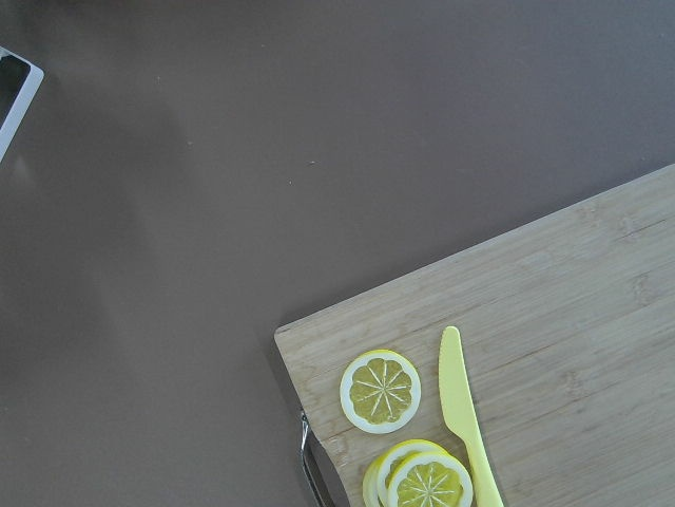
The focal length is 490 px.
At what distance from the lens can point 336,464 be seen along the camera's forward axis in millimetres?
350

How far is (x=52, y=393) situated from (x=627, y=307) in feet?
1.394

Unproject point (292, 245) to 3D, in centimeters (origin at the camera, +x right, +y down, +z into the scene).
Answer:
(-3.4, -0.8, 36.5)

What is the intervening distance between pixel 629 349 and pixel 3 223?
18.32 inches

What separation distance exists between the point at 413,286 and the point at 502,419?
0.115 meters

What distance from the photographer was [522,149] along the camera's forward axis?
36.9 cm

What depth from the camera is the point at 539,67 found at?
14.55 inches

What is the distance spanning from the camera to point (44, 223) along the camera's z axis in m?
0.359

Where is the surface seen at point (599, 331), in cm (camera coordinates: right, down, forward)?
(18.9, 5.4, 35.5)

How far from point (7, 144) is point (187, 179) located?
0.132m

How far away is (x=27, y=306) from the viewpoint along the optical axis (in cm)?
35.9

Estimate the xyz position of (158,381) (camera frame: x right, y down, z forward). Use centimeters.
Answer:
(-13.2, 9.3, 36.3)

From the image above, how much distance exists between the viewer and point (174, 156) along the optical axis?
0.362 meters

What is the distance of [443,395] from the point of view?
349 millimetres

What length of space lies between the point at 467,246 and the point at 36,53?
349 mm

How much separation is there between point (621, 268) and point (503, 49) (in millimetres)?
184

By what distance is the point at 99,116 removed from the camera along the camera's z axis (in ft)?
1.180

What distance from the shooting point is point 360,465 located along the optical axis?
0.349 metres
